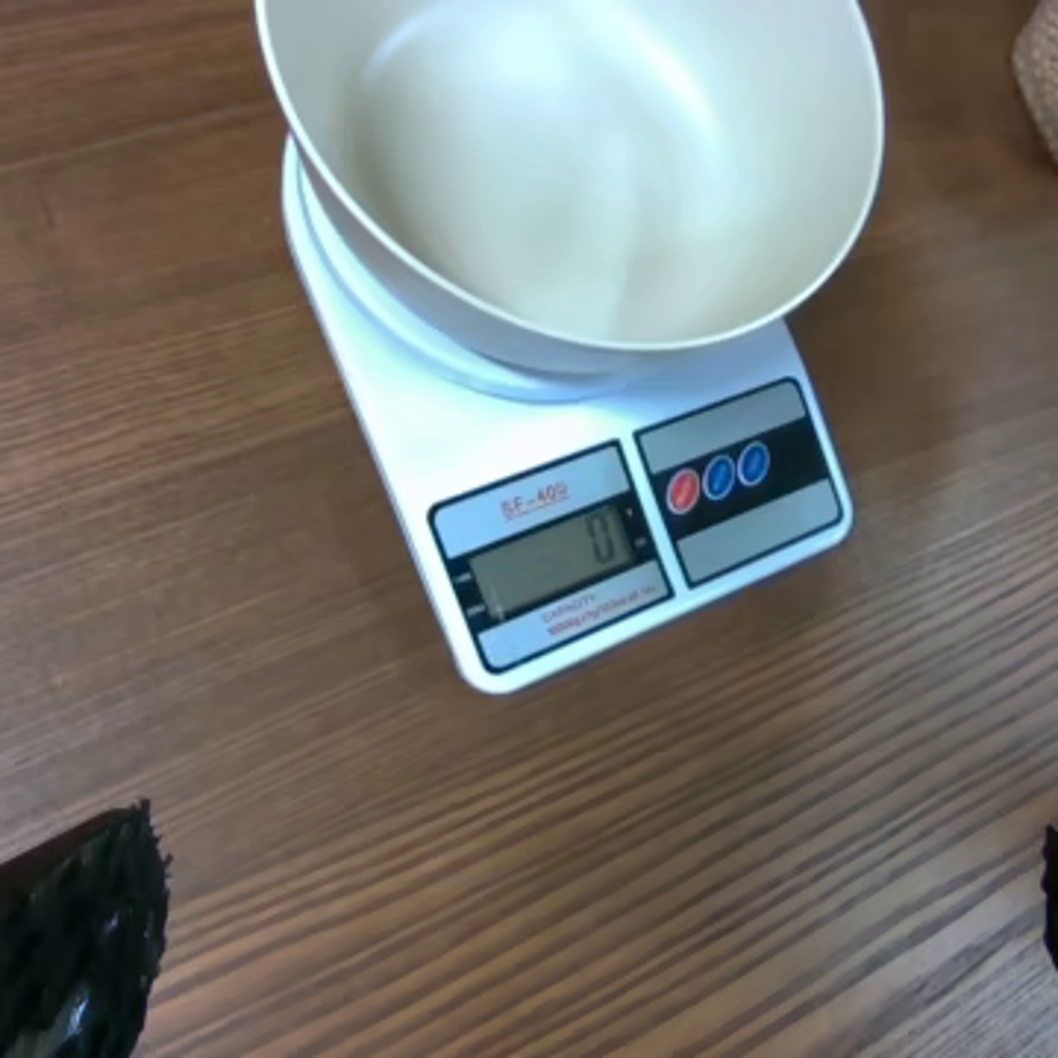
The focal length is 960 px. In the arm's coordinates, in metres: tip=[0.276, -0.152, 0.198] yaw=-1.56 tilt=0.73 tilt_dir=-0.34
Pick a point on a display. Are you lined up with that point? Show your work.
Display: pixel (524, 571)
Going straight down, the gripper lands at: (417, 781)
Gap right in the picture: about 0.027 m
Gap up in the picture: about 0.065 m
Picture right, in the arm's axes = (cos(yaw), sin(yaw)) = (cos(-1.56), sin(-1.56)) = (0.011, -1.000)
Picture up, in the arm's axes = (-sin(yaw), cos(yaw)) = (1.000, 0.011)
Move = gap right * picture right + gap up * picture up = 0.027 * (0.011, -1.000) + 0.065 * (1.000, 0.011) = (0.065, -0.026) m
Target = tip + move = (0.276, -0.152) + (0.065, -0.026) = (0.341, -0.178) m
Distance to move = sqrt(0.065^2 + (-0.026)^2) = 0.070 m
Lined up (within 0.02 m)? 0.070 >= 0.02, so no
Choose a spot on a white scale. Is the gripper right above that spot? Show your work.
White scale: pixel (603, 501)
Going straight down, the gripper lands at: (417, 781)
Gap right in the picture: about 0.052 m
Gap up in the picture: about 0.089 m
Picture right, in the arm's axes = (cos(yaw), sin(yaw)) = (cos(-1.56), sin(-1.56)) = (0.011, -1.000)
Picture up, in the arm's axes = (-sin(yaw), cos(yaw)) = (1.000, 0.011)
Move = gap right * picture right + gap up * picture up = 0.052 * (0.011, -1.000) + 0.089 * (1.000, 0.011) = (0.090, -0.051) m
Target = tip + move = (0.276, -0.152) + (0.090, -0.051) = (0.366, -0.203) m
Distance to move = sqrt(0.090^2 + (-0.051)^2) = 0.103 m
Lined up (within 0.02 m)? 0.103 >= 0.02, so no
